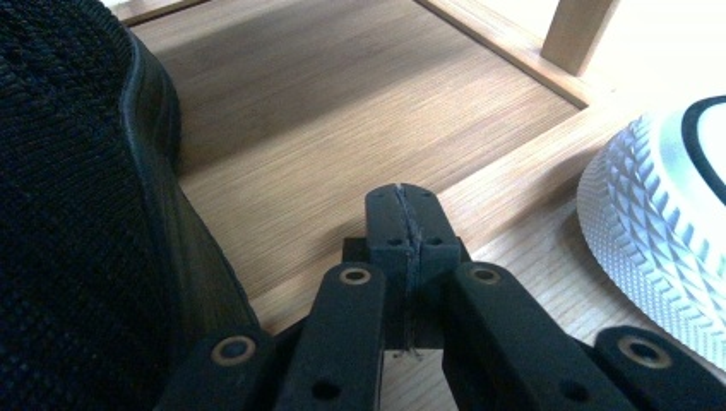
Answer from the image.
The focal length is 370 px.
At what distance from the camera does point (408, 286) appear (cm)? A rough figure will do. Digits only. 8
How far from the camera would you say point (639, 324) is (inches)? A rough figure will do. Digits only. 4
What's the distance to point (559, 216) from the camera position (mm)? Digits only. 127
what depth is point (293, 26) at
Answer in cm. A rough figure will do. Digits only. 20
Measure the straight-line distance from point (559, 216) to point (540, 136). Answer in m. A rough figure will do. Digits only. 0.03
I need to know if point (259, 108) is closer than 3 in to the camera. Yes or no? no
